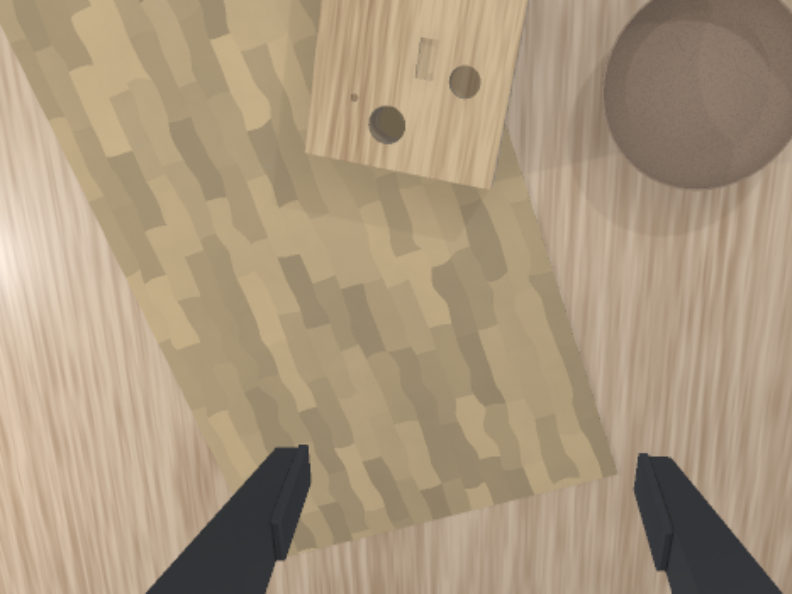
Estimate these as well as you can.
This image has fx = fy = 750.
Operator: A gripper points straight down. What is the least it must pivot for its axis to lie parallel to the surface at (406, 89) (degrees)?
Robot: Roughly 90 deg
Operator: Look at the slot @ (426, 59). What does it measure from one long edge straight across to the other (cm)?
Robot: Roughly 1.0 cm
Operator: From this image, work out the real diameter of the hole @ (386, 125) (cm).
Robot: Roughly 2.1 cm
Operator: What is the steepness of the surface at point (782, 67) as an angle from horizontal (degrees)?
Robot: Roughly 43 deg
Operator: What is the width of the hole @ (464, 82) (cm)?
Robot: Roughly 1.7 cm
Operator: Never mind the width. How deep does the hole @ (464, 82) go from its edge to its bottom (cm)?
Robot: Roughly 1.2 cm
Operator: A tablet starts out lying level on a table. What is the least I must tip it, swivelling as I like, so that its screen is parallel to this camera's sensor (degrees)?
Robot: Roughly 20 deg
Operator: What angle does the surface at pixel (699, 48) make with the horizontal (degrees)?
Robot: Roughly 0 deg
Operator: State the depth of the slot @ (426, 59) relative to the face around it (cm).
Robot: Roughly 0.3 cm
